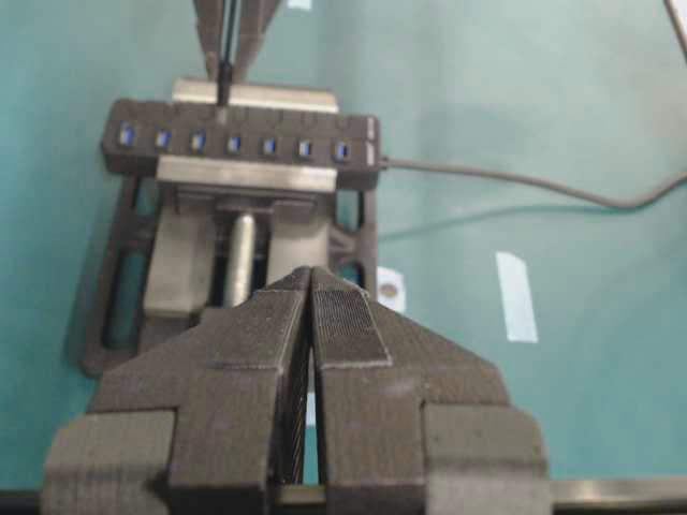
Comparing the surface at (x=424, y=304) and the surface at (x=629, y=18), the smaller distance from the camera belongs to the surface at (x=424, y=304).
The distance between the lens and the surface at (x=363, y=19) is 54.0 cm.
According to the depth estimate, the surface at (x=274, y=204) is 37.9 cm from the camera.
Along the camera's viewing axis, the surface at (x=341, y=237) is 40.5 cm out.
